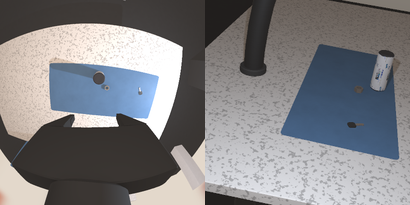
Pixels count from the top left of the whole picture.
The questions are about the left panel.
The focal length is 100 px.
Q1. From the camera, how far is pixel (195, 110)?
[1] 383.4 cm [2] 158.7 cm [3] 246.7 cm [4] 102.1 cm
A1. 2

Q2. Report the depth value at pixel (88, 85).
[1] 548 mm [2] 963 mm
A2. 1

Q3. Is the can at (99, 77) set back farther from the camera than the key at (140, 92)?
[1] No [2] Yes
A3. 1

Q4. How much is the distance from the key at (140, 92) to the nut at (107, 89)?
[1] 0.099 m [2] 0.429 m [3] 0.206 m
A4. 3

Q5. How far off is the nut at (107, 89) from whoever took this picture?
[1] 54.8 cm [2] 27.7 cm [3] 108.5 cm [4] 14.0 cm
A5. 1

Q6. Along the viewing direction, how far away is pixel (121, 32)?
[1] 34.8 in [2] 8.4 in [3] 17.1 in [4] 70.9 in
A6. 3

